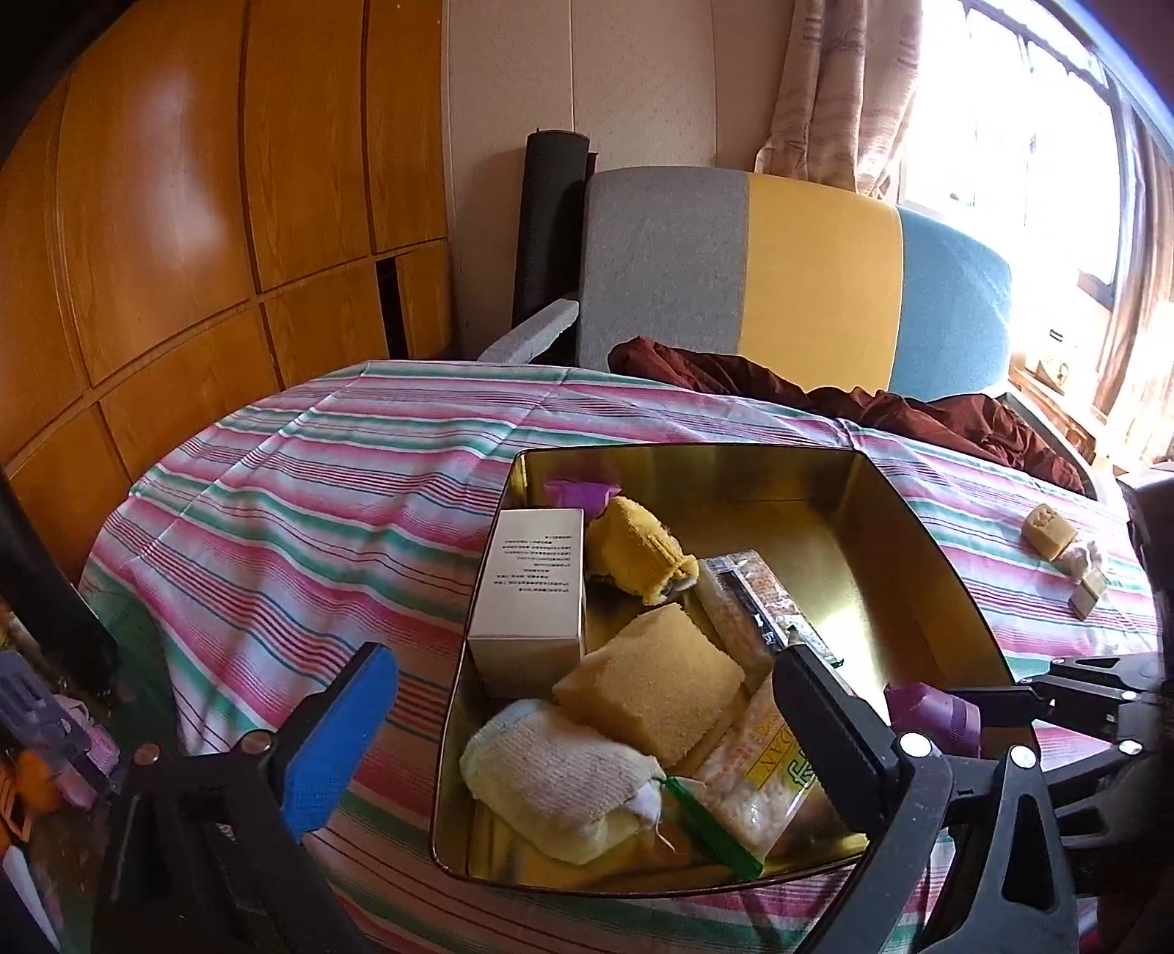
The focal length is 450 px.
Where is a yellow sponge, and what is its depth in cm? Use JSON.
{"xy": [658, 684], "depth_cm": 17.7}
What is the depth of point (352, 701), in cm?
8.2
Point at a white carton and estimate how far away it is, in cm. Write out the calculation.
Location: (527, 604)
Edges: (474, 603), (582, 603)
Apparent span = 582 - 474 = 108 px
True span: about 5.2 cm
Depth = focal length * true span / apparent span = 450 * 5.2 / 108 = 21.7 cm
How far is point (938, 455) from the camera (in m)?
0.43
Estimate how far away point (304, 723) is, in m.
0.07
